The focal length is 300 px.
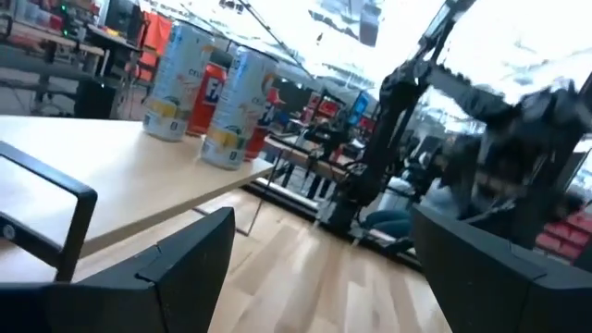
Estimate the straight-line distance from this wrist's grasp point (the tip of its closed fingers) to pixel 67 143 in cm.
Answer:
28.5

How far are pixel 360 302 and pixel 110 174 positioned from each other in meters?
0.426

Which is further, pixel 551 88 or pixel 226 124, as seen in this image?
pixel 551 88

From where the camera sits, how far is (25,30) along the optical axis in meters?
2.551

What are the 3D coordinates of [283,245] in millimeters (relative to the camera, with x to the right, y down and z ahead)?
(-29, 151, 592)

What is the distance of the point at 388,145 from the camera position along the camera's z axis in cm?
72.7

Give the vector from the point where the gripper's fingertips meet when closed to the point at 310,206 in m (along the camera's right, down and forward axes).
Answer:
(0.024, 0.087, 0.731)

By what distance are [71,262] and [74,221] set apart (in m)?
0.023

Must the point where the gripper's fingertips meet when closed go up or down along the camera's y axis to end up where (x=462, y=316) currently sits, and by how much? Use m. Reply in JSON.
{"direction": "down", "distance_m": 0.020}

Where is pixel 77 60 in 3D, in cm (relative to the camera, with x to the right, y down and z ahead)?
(-239.7, -117.6, 321.3)

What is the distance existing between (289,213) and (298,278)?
28.5 centimetres

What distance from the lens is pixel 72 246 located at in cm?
15.2

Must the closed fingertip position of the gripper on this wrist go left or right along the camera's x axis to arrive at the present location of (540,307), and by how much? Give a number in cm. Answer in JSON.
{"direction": "right", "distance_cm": 3.6}

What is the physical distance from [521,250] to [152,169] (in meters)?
0.307

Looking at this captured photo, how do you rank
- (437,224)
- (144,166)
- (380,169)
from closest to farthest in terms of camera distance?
(437,224), (144,166), (380,169)

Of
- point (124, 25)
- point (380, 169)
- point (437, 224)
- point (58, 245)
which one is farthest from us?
point (124, 25)

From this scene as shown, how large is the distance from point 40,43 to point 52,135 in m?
3.769

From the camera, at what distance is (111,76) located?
348.4cm

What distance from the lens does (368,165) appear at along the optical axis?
72.9 centimetres

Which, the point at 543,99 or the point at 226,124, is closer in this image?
the point at 226,124

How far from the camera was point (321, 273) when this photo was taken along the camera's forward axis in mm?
545

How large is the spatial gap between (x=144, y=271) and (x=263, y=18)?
481.8cm

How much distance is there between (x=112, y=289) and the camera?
0.047 meters

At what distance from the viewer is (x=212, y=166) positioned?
0.390m

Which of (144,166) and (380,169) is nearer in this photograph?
(144,166)

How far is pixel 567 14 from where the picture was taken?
8.972 feet

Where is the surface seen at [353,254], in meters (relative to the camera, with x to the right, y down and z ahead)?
(0.128, 0.197, 0.687)
